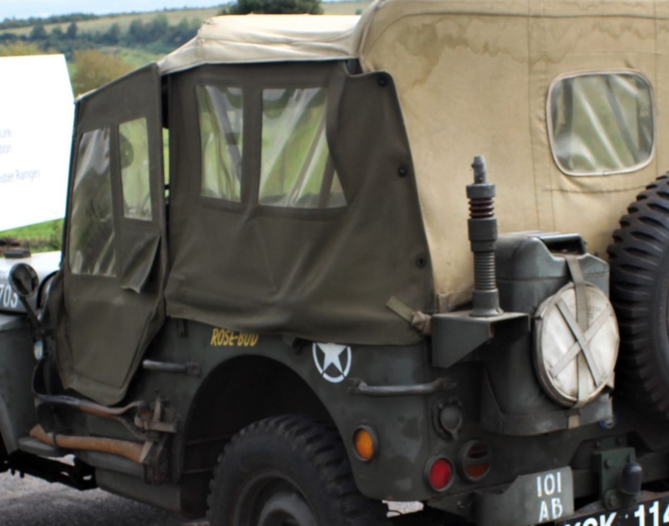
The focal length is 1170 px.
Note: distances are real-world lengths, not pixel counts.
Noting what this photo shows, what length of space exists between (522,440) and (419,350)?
1.74 feet

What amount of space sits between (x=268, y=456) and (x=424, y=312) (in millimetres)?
887

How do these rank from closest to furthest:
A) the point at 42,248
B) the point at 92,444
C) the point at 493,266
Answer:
the point at 493,266, the point at 92,444, the point at 42,248

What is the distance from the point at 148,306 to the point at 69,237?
2.87ft

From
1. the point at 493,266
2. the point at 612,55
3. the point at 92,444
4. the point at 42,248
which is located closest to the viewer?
the point at 493,266

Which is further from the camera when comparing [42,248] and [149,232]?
[42,248]

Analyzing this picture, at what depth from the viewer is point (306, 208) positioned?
4181 mm

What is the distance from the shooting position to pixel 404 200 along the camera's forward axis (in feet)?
12.6

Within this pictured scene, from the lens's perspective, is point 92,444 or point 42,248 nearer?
point 92,444

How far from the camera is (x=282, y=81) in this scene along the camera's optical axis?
13.8 ft

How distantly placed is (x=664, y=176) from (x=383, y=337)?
1.22 m

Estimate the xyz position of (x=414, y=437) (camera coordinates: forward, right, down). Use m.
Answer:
(3.85, 0.26, 0.58)

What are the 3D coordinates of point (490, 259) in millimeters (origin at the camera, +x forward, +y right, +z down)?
(3716, 493, -9)

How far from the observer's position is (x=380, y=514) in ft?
13.4

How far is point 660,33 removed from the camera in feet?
14.8

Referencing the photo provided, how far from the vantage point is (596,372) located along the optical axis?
3.89m

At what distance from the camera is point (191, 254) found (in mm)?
4670

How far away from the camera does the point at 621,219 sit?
165 inches

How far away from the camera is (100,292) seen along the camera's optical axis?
5.35 m

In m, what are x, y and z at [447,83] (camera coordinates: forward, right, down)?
(4.00, 0.38, -0.61)

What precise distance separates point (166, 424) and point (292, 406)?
0.53m

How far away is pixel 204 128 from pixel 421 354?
1380 mm

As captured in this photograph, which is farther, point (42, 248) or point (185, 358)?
point (42, 248)
